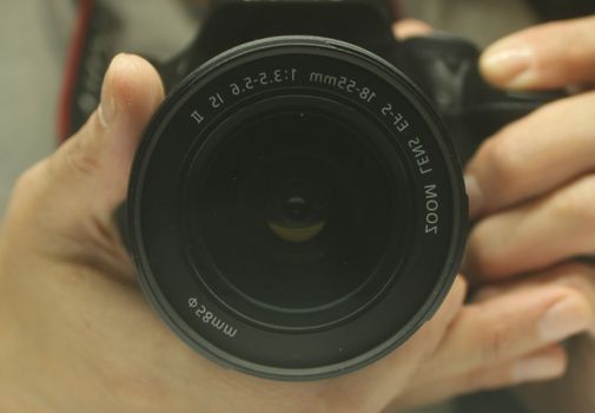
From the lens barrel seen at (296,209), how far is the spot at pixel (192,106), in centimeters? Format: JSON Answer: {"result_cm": 3.3}
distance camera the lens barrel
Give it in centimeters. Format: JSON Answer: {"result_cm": 22.8}
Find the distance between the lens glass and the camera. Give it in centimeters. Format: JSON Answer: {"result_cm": 22.8}
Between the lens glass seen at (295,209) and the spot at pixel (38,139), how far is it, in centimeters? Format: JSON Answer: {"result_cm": 12.5}
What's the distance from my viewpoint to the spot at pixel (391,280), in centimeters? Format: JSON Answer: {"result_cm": 21.9}
